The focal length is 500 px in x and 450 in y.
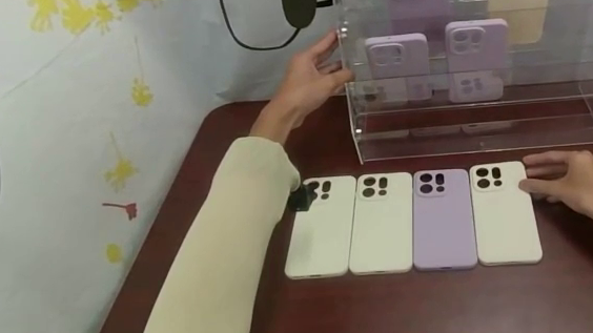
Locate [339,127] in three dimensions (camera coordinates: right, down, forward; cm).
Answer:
(6.4, -6.5, 78.0)

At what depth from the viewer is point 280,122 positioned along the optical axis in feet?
1.868

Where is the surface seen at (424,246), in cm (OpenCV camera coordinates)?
(15.3, 10.9, 61.4)

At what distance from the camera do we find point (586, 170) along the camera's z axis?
1.745ft

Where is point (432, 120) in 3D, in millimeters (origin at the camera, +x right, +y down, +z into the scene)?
(204, -73, 751)

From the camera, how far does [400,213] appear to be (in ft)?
2.148

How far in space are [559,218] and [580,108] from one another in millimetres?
224

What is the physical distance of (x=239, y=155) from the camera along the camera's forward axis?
50.4 cm

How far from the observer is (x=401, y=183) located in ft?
2.247

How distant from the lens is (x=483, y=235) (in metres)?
0.599

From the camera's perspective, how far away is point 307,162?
759mm

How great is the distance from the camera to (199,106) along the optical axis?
88.1 cm

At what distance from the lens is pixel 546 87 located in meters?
0.742
